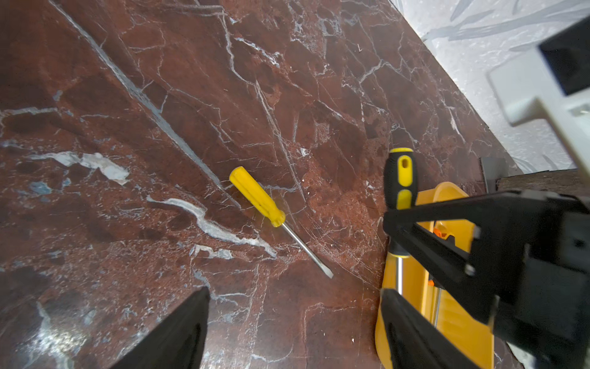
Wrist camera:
The sideways and vertical offset from the gripper's axis to the orange-and-black-handled screwdriver at x=400, y=178 is eight centimetres to the right and two centimetres up.
